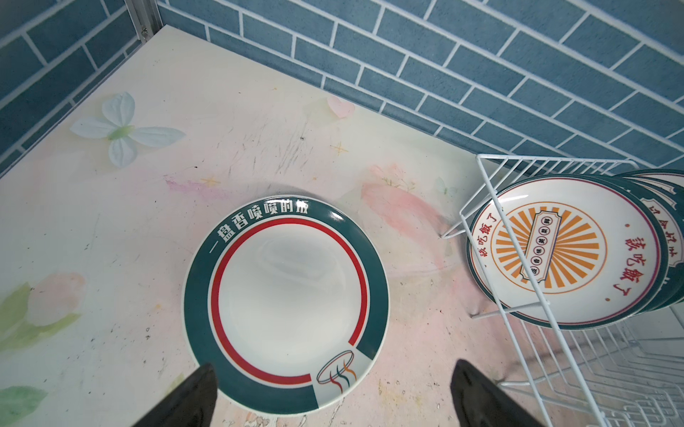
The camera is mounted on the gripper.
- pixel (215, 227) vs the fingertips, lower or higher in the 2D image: Higher.
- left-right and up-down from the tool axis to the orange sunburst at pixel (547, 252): Right 28.2 centimeters, down 7.2 centimeters.
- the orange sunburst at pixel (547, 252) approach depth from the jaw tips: 20.2 centimeters.
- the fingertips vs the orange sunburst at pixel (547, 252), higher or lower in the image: Lower.
